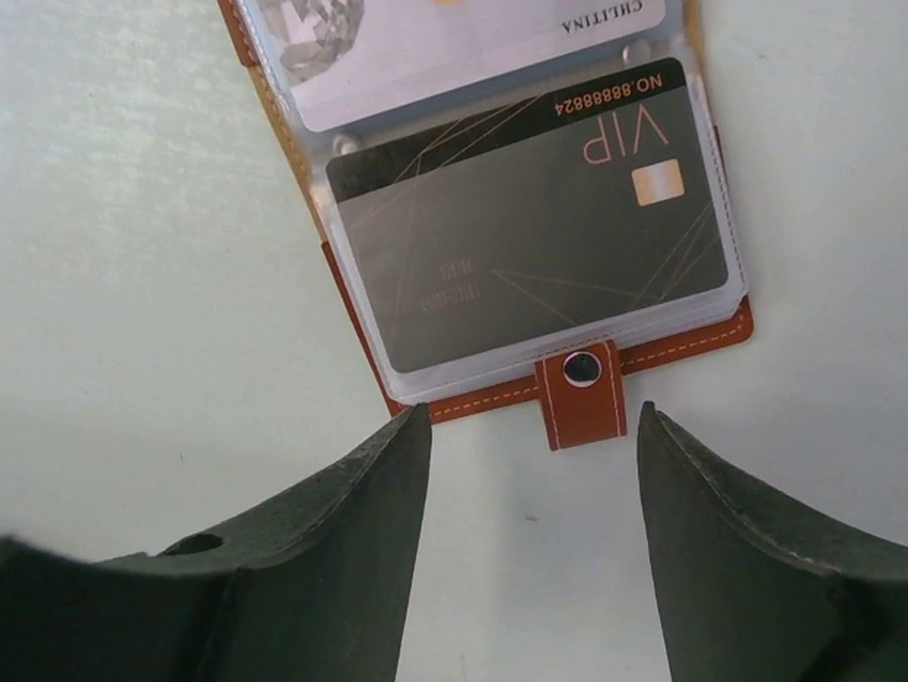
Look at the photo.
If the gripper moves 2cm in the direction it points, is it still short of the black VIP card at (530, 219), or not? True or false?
true
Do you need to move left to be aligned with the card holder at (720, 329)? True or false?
false
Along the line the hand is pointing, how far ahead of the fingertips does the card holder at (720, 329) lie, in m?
0.030
